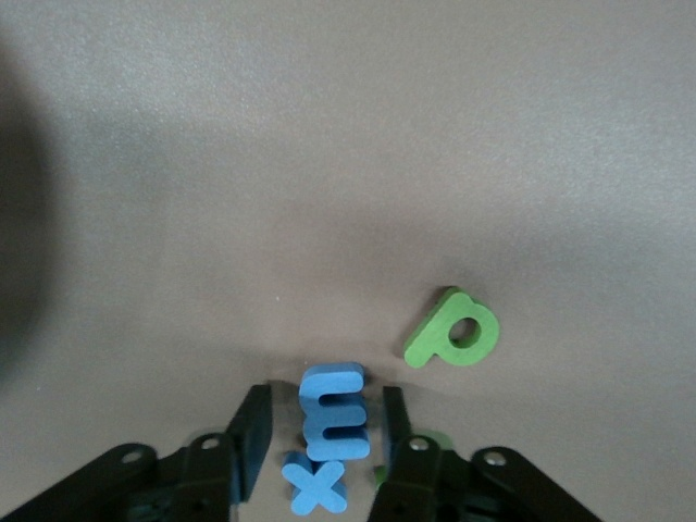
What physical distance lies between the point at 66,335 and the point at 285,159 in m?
0.10

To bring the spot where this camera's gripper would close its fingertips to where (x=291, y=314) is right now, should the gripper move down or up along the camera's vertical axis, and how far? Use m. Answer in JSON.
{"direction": "up", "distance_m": 0.045}

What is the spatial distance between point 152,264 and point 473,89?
0.406ft

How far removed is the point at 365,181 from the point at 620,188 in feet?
0.28

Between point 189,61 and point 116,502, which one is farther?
point 189,61

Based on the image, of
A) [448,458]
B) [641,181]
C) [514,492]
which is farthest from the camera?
[641,181]

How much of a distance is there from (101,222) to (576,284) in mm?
168

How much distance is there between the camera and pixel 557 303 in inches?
5.90

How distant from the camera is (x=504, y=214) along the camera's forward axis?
0.469 ft

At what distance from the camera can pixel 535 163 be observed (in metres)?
0.14

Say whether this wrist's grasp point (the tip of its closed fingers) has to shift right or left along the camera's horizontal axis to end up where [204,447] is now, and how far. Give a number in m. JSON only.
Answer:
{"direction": "left", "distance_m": 0.030}

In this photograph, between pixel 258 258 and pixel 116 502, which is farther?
pixel 258 258

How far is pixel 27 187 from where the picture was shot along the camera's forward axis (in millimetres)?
142

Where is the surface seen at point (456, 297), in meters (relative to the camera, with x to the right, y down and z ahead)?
(0.035, 0.011, 0.142)

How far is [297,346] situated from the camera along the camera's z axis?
15.5 centimetres

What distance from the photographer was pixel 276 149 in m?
0.14

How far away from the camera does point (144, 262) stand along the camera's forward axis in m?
0.15

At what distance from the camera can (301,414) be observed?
6.33 inches

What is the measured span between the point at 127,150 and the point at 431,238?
0.11 meters

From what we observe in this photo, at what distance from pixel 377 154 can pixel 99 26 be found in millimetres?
97

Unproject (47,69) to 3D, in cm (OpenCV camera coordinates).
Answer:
(-9.8, -6.3, 13.5)

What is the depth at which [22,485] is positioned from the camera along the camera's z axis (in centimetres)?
16.9

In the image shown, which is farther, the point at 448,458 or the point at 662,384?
the point at 662,384

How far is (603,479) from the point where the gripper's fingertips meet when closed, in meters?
0.11

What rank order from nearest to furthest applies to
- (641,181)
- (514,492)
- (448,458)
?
(514,492) < (448,458) < (641,181)

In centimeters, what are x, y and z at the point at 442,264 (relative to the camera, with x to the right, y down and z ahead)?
(3.2, 0.0, 14.7)

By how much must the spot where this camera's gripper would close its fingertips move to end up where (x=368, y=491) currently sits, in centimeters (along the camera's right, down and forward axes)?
(1.7, 2.8, 0.4)
